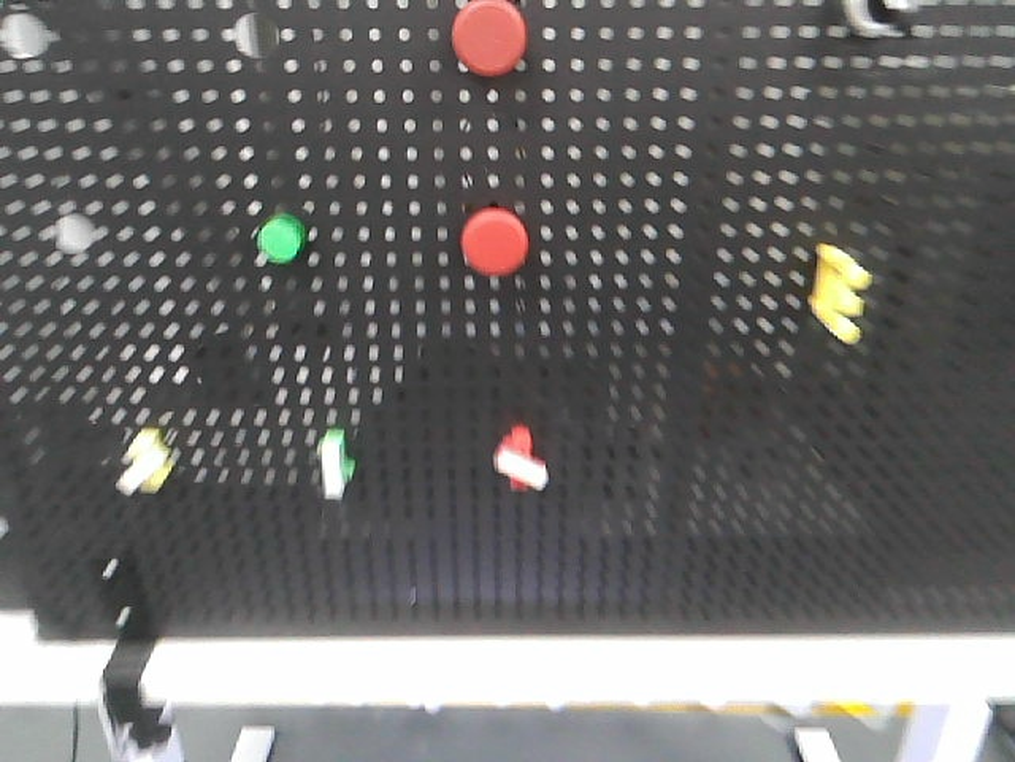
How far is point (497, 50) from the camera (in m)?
0.412
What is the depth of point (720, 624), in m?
0.630
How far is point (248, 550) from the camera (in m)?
0.590
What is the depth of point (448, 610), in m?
0.618
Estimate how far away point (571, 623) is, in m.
0.622
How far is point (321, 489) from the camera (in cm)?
55.9
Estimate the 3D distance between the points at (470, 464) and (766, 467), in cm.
21.1
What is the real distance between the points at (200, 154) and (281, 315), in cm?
10.5
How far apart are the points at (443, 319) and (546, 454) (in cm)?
12.3
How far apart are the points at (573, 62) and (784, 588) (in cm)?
41.9
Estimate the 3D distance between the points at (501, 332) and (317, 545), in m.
0.221
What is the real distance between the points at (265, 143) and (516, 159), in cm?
14.6
